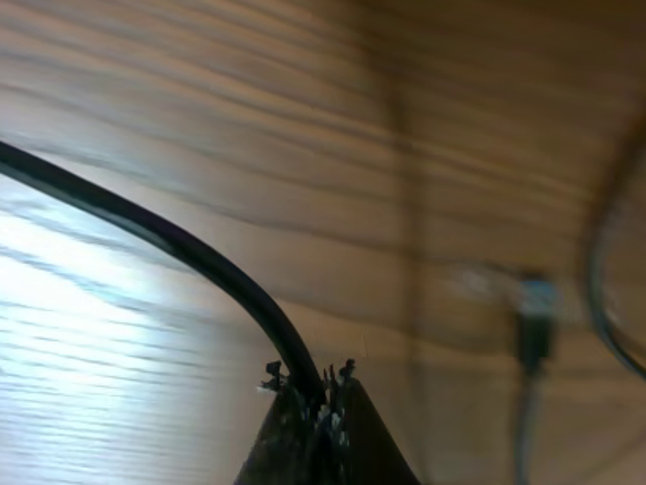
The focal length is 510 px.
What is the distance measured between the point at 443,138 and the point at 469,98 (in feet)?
0.048

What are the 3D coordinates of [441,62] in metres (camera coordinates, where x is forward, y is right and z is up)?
(0.158, 0.036, 0.055)

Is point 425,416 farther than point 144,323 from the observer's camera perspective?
Yes

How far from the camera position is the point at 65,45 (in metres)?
0.136

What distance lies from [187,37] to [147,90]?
1.9cm

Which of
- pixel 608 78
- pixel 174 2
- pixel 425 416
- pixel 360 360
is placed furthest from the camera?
pixel 425 416

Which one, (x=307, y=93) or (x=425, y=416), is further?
(x=425, y=416)

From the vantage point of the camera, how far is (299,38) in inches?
5.77

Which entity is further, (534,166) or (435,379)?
(435,379)

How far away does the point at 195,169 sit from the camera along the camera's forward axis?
15.8 cm

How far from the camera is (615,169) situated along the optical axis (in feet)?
0.613

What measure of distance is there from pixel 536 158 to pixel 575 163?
16 mm

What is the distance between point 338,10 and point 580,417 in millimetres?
212

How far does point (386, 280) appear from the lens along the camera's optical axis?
0.621ft

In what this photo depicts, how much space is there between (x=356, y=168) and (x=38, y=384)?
13.7 cm

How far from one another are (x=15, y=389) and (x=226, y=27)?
145 mm

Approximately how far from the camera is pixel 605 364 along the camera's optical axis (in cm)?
23.1

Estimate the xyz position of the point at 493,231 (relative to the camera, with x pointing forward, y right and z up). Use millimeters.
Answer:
(189, 62, 4)

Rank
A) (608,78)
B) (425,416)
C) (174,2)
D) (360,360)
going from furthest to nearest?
(425,416)
(360,360)
(608,78)
(174,2)

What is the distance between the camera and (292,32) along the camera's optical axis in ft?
0.477

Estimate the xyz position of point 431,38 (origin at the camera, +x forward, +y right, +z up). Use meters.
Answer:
(0.154, 0.033, 0.061)

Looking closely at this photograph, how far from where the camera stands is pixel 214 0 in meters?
0.138

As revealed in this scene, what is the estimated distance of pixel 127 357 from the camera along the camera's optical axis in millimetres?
183
